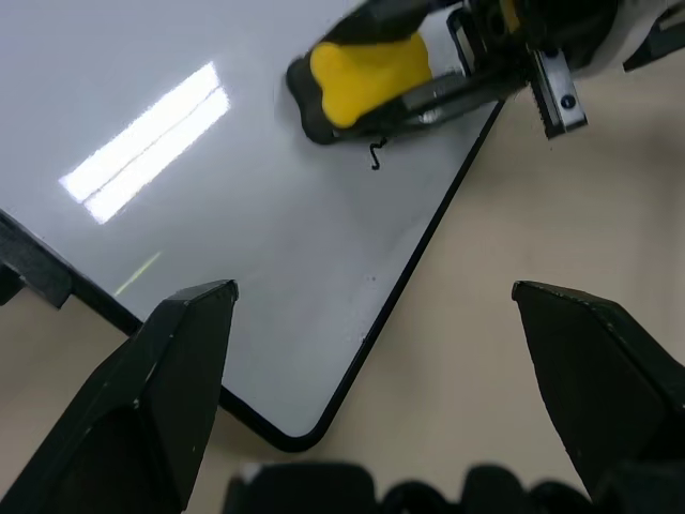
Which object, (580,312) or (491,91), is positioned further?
(491,91)

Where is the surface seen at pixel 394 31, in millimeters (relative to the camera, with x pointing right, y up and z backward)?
(19, 82, -151)

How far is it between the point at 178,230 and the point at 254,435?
73 mm

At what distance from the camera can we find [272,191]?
14.6cm

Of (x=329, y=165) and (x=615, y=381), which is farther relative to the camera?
(x=329, y=165)

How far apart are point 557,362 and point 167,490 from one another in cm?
7.5

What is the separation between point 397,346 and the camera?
171mm

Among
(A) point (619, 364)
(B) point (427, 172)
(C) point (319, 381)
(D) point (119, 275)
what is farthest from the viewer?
(B) point (427, 172)

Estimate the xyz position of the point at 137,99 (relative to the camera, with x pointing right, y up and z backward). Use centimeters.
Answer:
(-6.0, 4.7, -12.2)

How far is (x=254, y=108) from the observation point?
14.7 cm

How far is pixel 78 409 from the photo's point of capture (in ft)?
0.190

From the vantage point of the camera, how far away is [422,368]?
0.165 meters

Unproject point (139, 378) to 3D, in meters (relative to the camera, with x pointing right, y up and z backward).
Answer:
(-0.029, -0.017, -0.061)

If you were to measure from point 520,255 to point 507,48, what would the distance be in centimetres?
8.9

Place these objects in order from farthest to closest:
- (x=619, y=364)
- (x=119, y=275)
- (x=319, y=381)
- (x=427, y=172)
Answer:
(x=427, y=172) → (x=319, y=381) → (x=119, y=275) → (x=619, y=364)

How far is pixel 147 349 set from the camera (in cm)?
6.5

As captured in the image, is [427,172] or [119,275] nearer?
[119,275]

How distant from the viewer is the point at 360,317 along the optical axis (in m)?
0.162

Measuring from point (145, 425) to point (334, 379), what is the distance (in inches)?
3.80

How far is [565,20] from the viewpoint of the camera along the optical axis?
0.466 ft

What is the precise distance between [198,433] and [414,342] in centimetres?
11.0

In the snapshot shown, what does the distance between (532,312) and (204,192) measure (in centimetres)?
9.9

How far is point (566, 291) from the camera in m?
0.090
